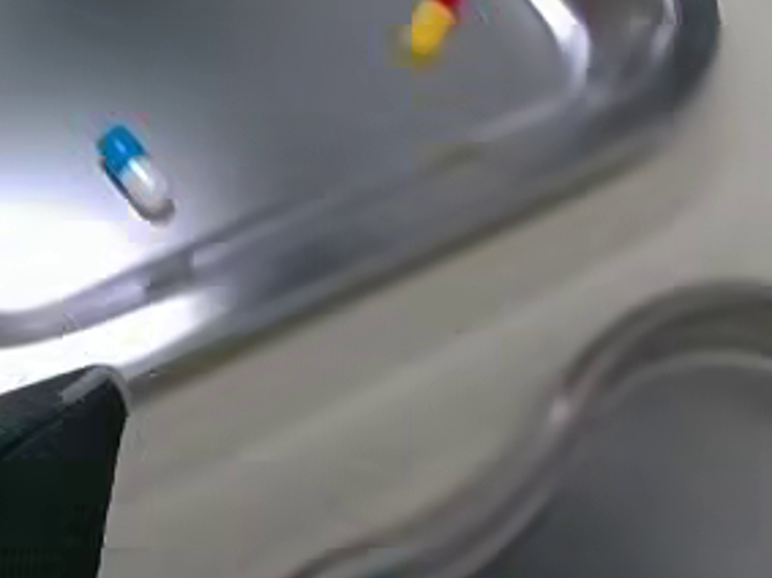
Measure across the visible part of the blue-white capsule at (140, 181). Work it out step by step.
True size ~ 2.1 cm
Edge pixels: (107, 134), (165, 217)
Size in pixels = sqrt((165 - 107)**2 + (217 - 134)**2) = 101 px
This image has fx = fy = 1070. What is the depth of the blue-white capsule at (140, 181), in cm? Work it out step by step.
Distance from the camera = focal length * true size / size in pixels = 1070 * 2.1 / 101 = 22.2 cm
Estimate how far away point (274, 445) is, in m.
0.200
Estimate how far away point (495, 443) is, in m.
0.207
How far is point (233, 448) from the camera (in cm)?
19.8
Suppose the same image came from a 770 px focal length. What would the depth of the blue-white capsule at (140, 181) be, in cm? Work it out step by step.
Distance from the camera = focal length * true size / size in pixels = 770 * 2.1 / 101 = 16.0 cm
